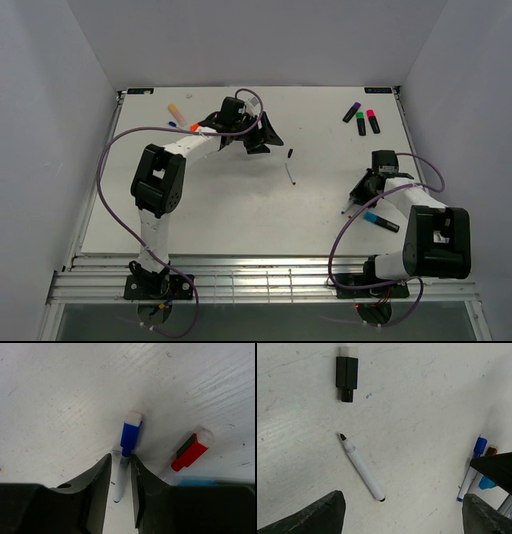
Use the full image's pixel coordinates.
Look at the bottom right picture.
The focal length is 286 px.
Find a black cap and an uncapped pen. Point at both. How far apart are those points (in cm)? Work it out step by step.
Black cap: at (346, 379), depth: about 21.0 cm
Uncapped pen: at (360, 468), depth: about 25.3 cm
Gap across the image: about 6.6 cm
Depth gap = 25.3 - 21.0 = 4.3 cm
Straight-line distance = sqrt(gap across the image^2 + depth gap^2) = sqrt(6.6^2 + 4.3^2) = 7.9 cm
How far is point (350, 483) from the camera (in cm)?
25.6
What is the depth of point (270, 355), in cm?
17.5
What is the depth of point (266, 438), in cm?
18.6
